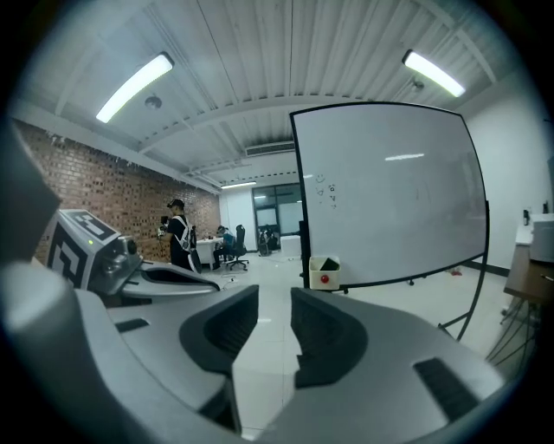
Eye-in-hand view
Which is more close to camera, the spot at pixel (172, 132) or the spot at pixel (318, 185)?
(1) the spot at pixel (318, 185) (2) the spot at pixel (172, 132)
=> 1
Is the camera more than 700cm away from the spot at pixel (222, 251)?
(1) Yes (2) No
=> 2
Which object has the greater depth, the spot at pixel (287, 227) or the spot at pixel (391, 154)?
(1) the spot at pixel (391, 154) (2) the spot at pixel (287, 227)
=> 2
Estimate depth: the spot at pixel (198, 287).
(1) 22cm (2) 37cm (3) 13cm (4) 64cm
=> 3
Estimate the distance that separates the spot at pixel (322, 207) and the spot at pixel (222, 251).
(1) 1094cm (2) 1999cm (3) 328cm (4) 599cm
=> 3
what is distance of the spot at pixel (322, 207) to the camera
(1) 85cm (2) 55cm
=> 2
